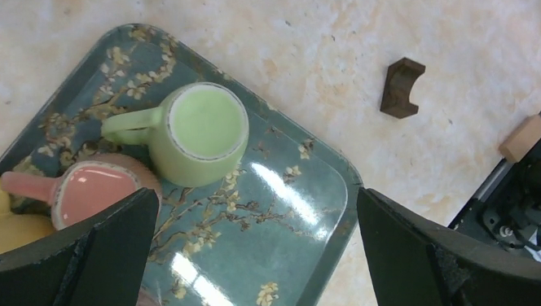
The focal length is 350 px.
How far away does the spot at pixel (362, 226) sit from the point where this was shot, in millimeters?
144 mm
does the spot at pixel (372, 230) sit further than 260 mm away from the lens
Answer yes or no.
No
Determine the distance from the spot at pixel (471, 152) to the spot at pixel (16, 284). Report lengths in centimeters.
49.0 cm
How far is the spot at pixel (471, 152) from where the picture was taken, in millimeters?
449 mm
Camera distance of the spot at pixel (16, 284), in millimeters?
61 mm
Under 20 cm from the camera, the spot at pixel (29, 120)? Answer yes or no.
No
